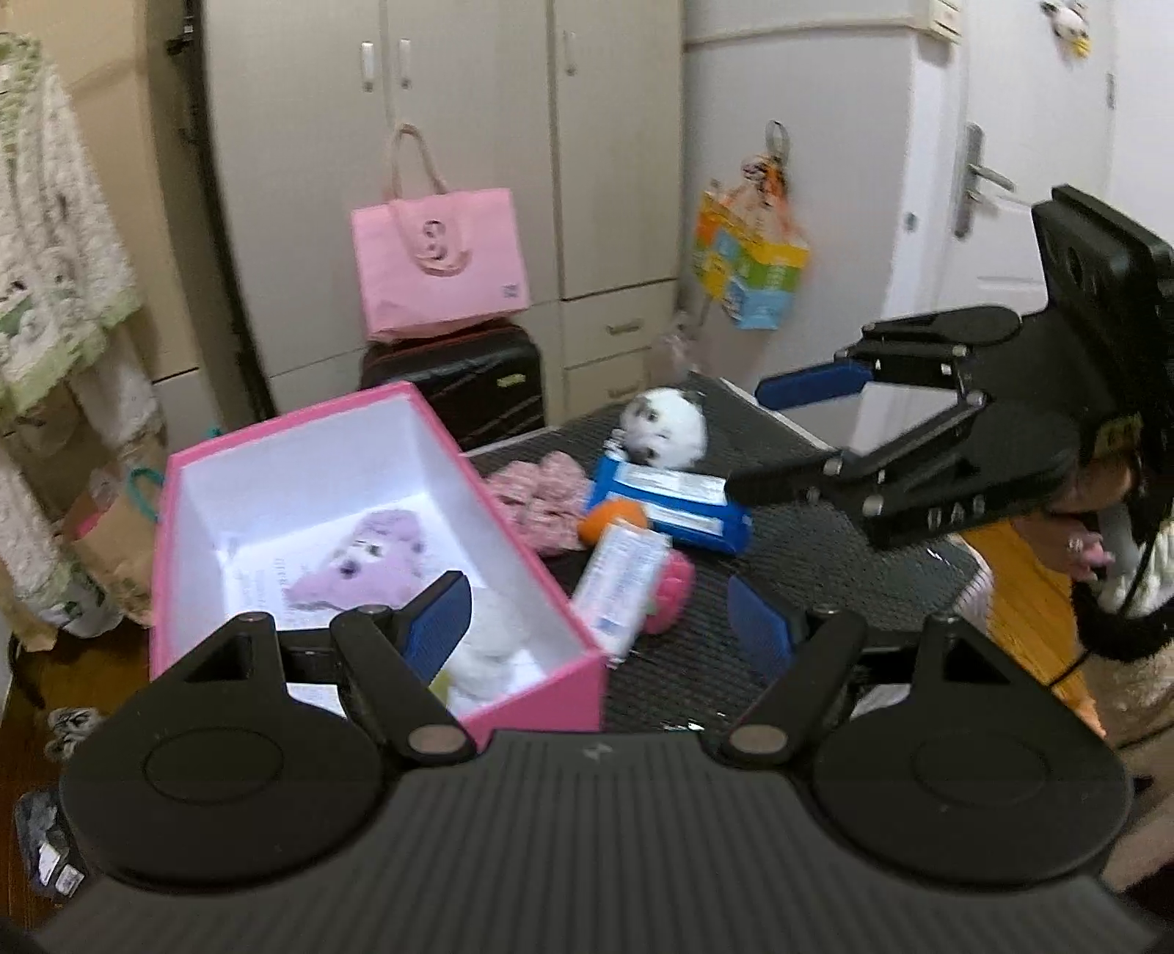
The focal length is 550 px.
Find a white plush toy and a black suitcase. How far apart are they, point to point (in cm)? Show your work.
White plush toy: pixel (662, 425), depth ≈ 44.7 cm
Black suitcase: pixel (478, 376), depth ≈ 100.2 cm
Difference in the image plane ≈ 29.7 cm
Depth difference = 100.2 − 44.7 = 55.5 cm
Straight-line distance = √(difference in the image plane² + depth difference²) = √(29.7² + 55.5²) = 62.9 cm
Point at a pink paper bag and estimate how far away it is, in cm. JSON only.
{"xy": [442, 266], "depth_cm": 96.0}
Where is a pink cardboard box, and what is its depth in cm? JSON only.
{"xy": [258, 505], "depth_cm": 37.9}
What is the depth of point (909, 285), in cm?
82.2
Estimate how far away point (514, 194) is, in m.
1.07
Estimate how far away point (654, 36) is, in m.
0.99
